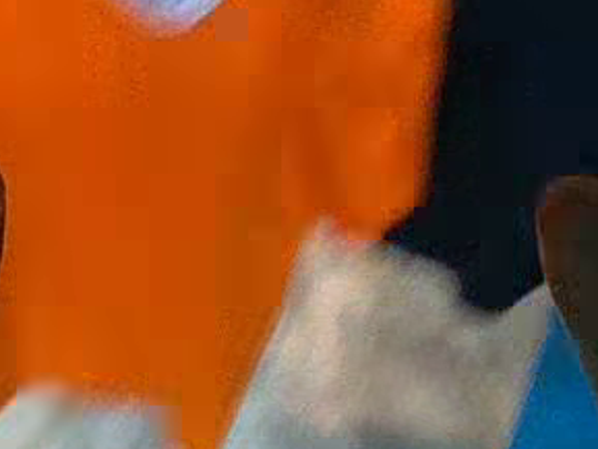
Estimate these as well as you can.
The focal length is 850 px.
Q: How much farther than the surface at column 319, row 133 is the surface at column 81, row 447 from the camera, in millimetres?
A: 381 millimeters
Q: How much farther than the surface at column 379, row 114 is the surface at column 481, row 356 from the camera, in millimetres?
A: 537 millimeters
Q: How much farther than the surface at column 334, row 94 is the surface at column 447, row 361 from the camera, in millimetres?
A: 517 millimeters
